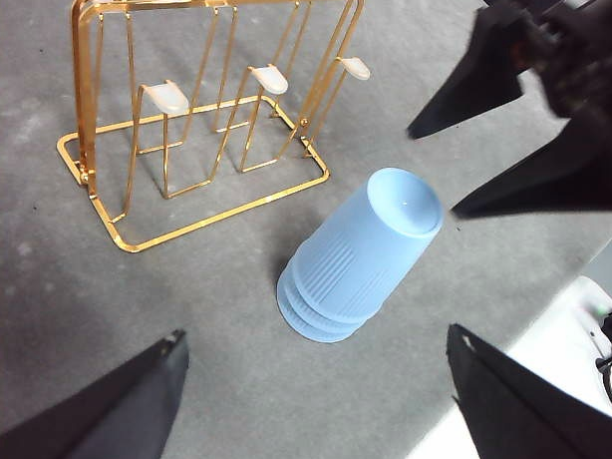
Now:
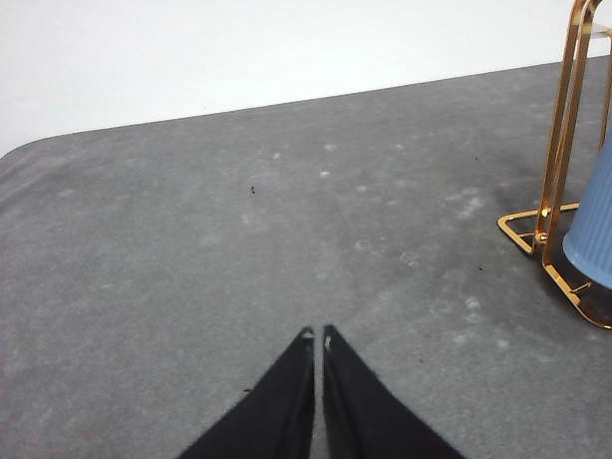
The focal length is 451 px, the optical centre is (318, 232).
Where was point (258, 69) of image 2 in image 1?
hidden
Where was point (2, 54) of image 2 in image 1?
out of view
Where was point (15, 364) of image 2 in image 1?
out of view
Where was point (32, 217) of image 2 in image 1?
out of view
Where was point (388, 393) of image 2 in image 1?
on the gripper
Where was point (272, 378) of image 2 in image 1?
on the gripper
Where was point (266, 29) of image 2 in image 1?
out of view
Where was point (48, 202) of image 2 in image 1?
out of view
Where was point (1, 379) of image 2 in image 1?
out of view
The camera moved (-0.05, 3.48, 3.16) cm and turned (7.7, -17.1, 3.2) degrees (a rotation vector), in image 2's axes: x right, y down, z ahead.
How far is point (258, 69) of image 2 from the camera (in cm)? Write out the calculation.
Same point in image 1: hidden, so can't triangulate
Estimated depth ≈ 66.5 cm
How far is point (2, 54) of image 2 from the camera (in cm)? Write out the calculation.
Same point in image 1: out of view, so can't triangulate
Estimated depth ≈ 60.6 cm
